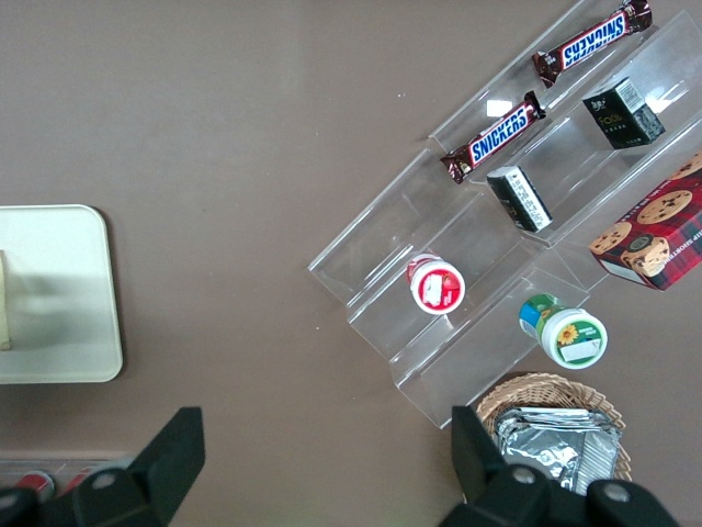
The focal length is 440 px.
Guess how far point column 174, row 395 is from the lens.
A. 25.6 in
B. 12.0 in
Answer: A
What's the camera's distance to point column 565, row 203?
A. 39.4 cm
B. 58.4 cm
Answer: B
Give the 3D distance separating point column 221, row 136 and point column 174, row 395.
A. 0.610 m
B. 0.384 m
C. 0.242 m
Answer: B
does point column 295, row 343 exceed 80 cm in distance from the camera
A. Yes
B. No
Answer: B
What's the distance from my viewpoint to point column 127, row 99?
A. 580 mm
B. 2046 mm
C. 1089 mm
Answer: A
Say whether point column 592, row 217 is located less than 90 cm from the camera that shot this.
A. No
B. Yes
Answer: B
